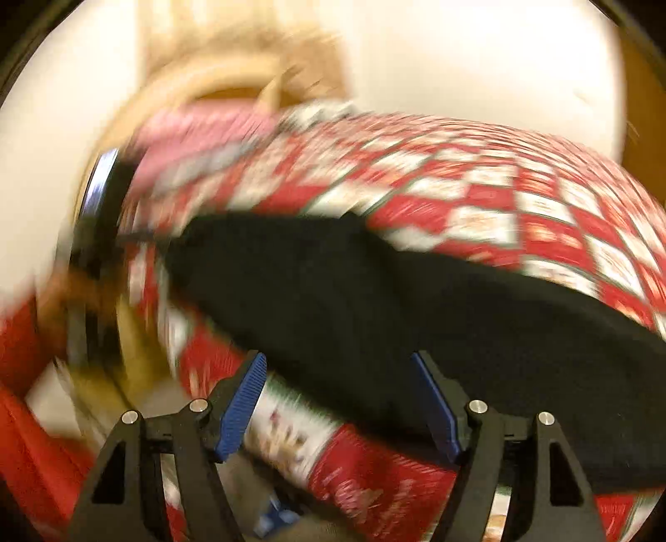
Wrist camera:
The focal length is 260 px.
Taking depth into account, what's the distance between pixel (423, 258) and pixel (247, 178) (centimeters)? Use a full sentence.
Going straight from pixel (423, 258) to pixel (247, 178) covers 43.3 centimeters.

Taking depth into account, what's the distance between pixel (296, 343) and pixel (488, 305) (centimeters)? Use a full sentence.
Going straight from pixel (296, 343) to pixel (488, 305) covers 13.8 centimeters.

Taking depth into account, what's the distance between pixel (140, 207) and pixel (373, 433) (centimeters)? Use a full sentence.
Going straight from pixel (140, 207) to pixel (373, 433) covers 83.5 centimeters.

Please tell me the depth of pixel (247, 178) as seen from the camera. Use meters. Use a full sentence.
Pixel (247, 178) has a depth from the camera of 0.480 meters.

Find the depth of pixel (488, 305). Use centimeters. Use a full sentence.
The range from the camera to pixel (488, 305) is 15.7 centimeters.

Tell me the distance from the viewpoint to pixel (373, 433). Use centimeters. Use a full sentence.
Measured from the camera, pixel (373, 433) is 13.1 centimeters away.

